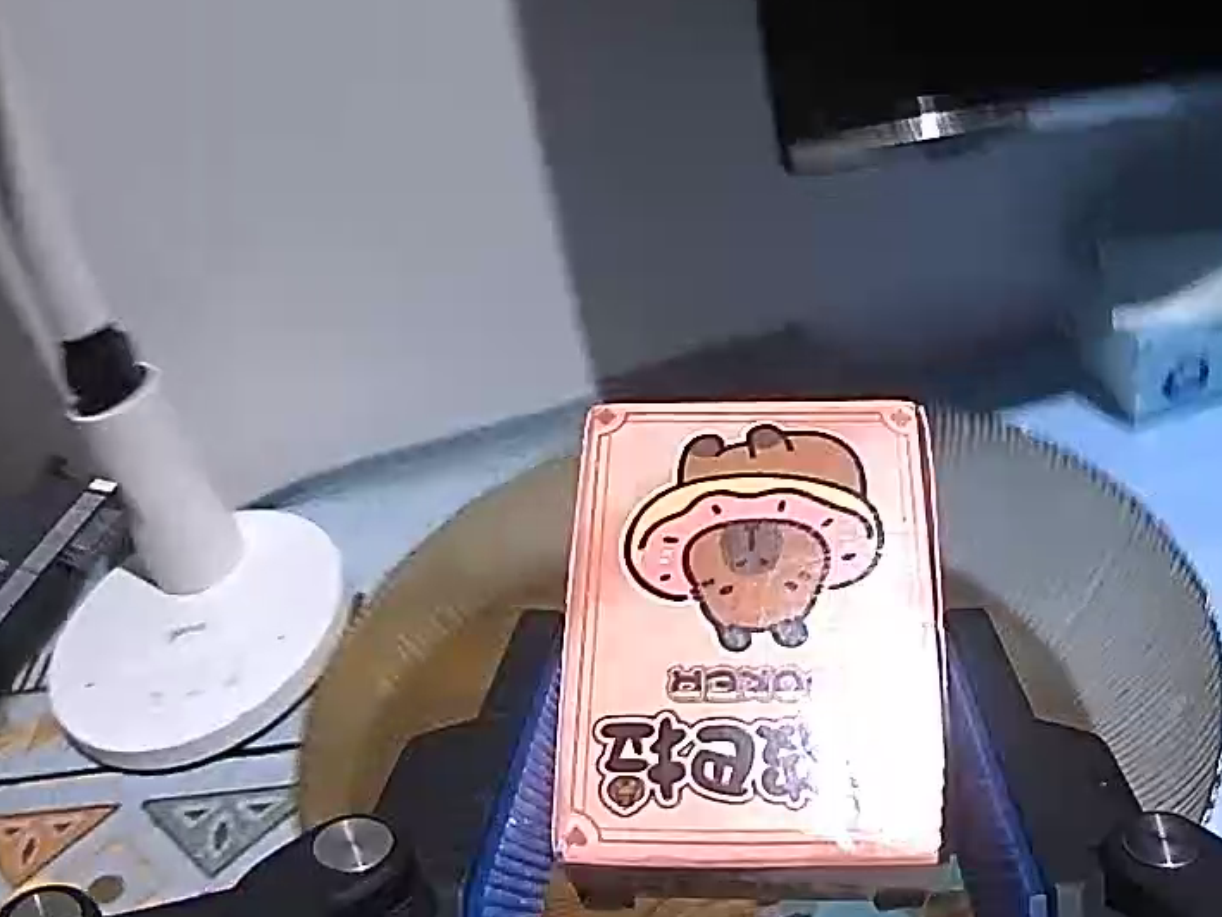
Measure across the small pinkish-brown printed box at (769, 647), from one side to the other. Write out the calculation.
Real span ≈ 4.0 cm
Edges: (566, 647), (940, 647)
Span in the image = 940 − 566 = 374 px
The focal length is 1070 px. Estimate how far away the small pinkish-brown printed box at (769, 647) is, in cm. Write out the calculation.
Depth = focal length × real span / span in the image = 1070 × 4.0 / 374 = 11.4 cm
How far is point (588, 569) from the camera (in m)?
0.115
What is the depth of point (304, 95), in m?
0.421
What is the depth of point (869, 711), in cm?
10.4
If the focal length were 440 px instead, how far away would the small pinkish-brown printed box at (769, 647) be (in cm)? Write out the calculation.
Depth = focal length × real span / span in the image = 440 × 4.0 / 374 = 4.7 cm
